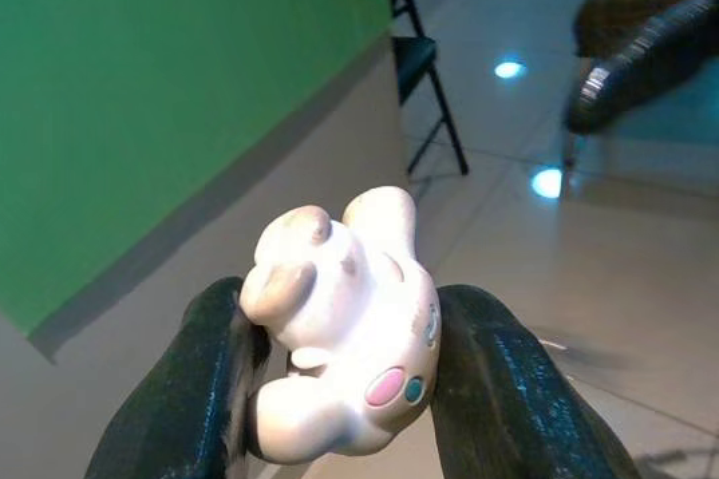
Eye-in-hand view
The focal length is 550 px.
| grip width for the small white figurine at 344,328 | 27 mm |
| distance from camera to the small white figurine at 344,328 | 81 mm |
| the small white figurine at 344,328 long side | 37 mm |
